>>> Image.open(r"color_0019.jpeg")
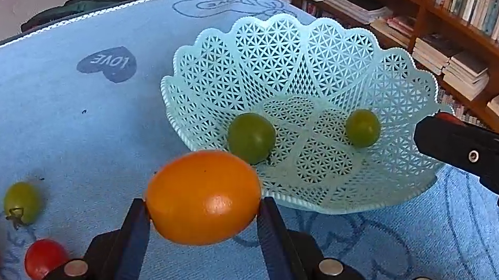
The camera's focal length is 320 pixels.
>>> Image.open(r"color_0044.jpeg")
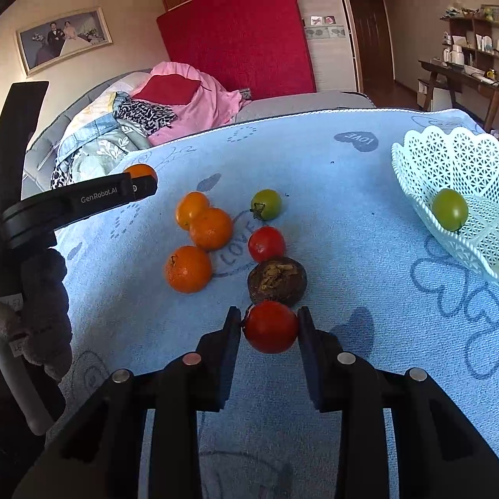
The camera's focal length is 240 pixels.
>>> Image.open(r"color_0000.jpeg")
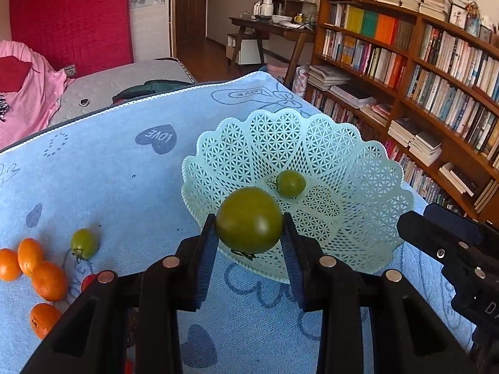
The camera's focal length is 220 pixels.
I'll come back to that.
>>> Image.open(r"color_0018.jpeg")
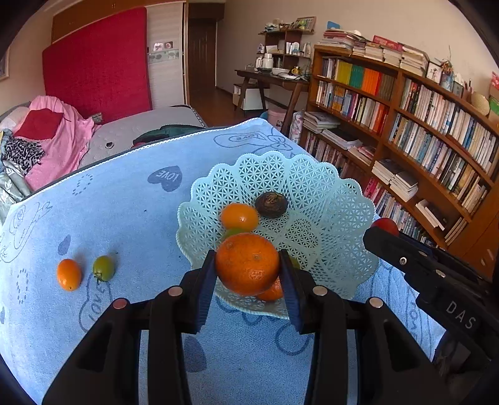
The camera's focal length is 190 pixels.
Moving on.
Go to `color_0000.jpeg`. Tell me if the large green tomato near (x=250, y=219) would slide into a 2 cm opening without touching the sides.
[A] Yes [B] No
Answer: [B] No
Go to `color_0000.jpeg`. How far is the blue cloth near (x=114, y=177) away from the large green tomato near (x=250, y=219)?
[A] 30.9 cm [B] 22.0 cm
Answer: [B] 22.0 cm
